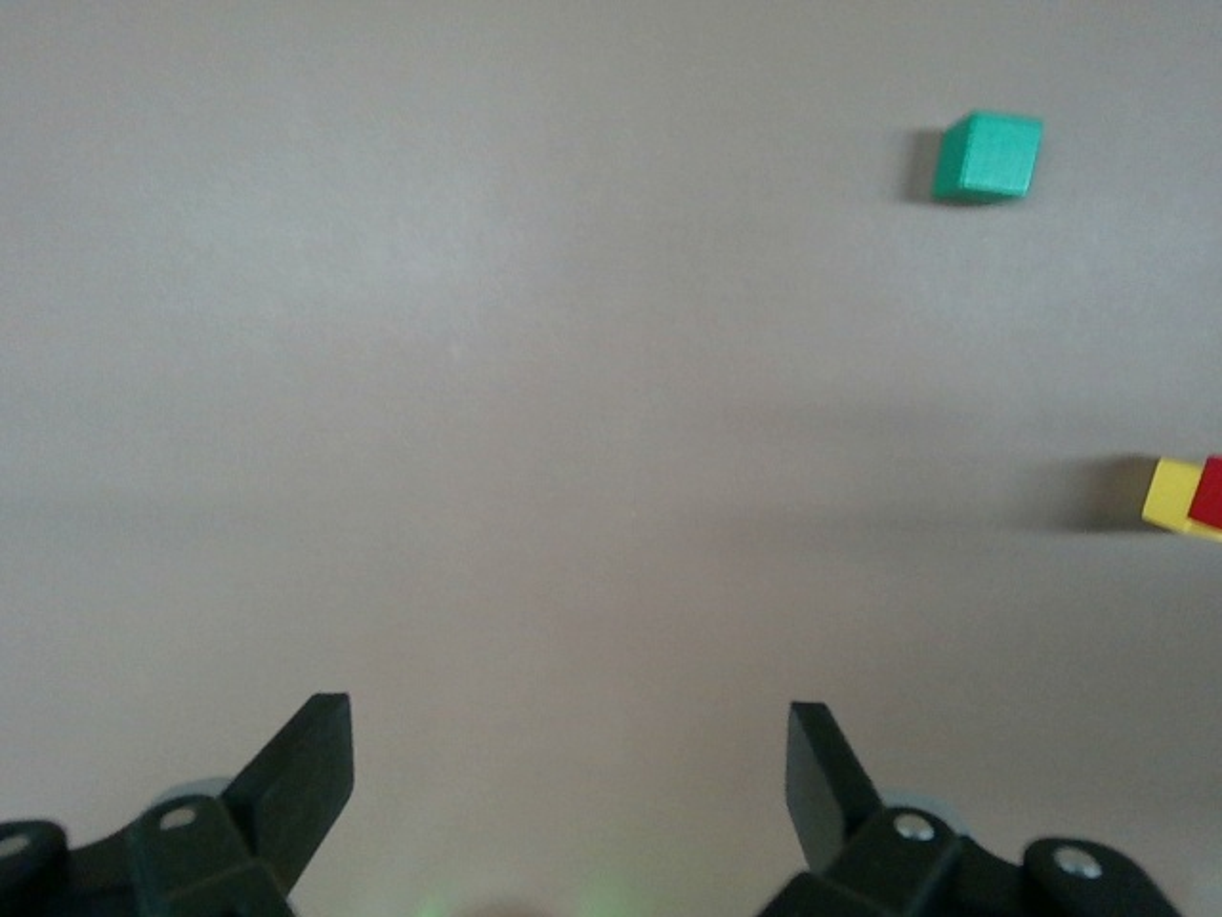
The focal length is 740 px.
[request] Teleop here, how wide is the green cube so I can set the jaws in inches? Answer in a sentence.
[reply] The span of the green cube from edge to edge is 2.4 in.
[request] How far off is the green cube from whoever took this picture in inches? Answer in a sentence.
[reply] The distance from the camera to the green cube is 19.6 in.
